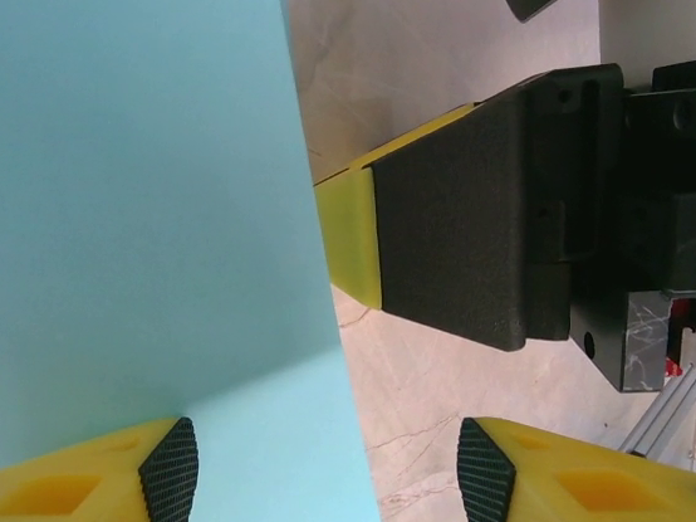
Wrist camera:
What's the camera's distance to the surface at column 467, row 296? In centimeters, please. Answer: Estimated at 11.5 cm.
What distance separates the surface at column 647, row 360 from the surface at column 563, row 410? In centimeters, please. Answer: Around 24.8 cm.
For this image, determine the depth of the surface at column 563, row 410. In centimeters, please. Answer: The surface at column 563, row 410 sits about 32.7 cm away.
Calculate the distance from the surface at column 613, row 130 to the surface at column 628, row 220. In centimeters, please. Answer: I get 2.0 cm.
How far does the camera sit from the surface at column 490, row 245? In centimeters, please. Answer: That's 11.1 cm.
